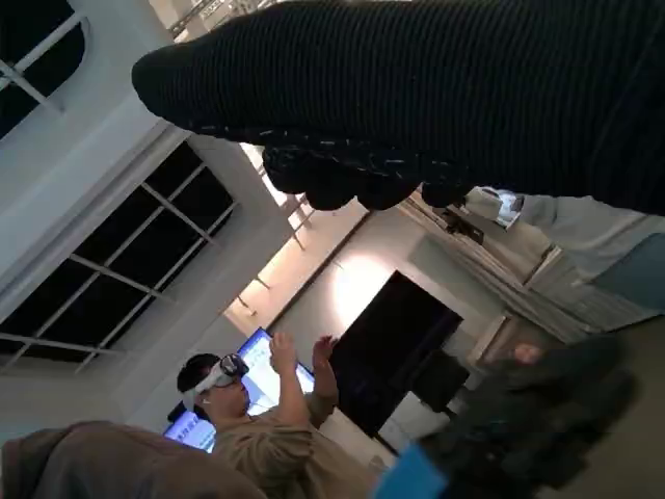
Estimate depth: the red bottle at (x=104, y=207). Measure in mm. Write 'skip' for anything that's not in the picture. skip
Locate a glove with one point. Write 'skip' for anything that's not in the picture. (x=436, y=94)
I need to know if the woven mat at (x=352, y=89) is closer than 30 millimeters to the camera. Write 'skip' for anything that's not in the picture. skip
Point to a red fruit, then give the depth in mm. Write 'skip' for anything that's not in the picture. skip
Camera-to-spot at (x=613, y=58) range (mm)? 51 millimeters.
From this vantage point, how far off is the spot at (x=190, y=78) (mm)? 76 millimeters.
